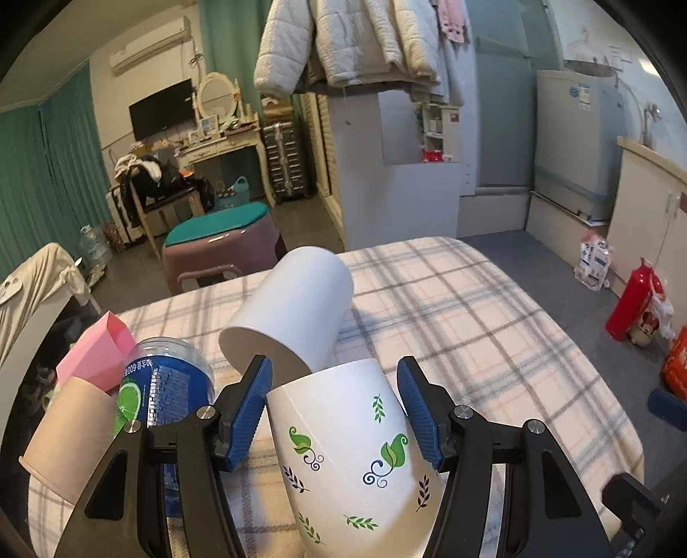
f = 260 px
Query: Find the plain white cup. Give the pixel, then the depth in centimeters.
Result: (292, 318), 15.3 centimetres
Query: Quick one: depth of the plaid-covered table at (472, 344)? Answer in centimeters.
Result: 19.0
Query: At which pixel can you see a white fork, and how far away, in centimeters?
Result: can't see any white fork
